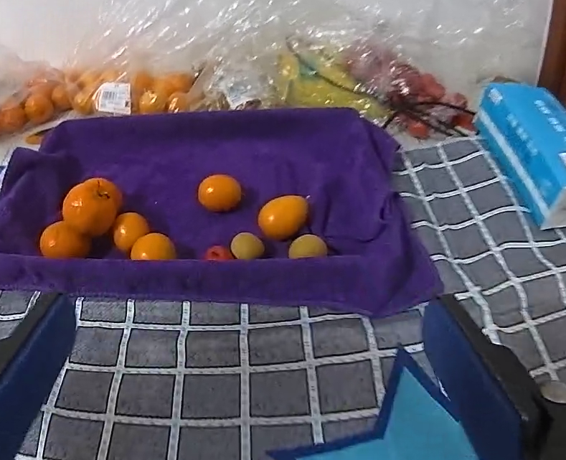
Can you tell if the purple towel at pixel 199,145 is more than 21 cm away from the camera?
yep
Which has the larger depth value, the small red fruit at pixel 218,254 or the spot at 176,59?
the spot at 176,59
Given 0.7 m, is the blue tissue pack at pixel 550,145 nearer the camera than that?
yep
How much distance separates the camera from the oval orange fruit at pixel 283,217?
35 cm
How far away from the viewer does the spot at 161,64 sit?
50 cm
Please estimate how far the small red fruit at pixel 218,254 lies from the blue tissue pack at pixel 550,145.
31 cm
